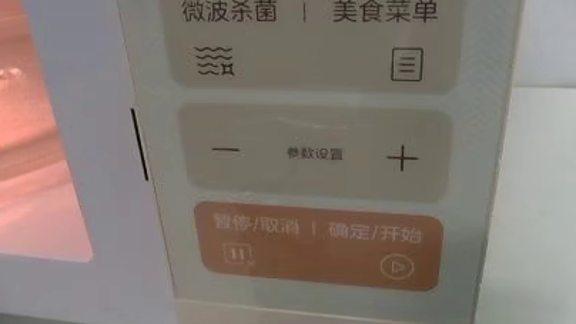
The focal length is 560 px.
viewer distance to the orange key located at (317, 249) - 13.6cm
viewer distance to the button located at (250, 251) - 14.1cm
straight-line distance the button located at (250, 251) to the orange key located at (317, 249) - 1.7cm
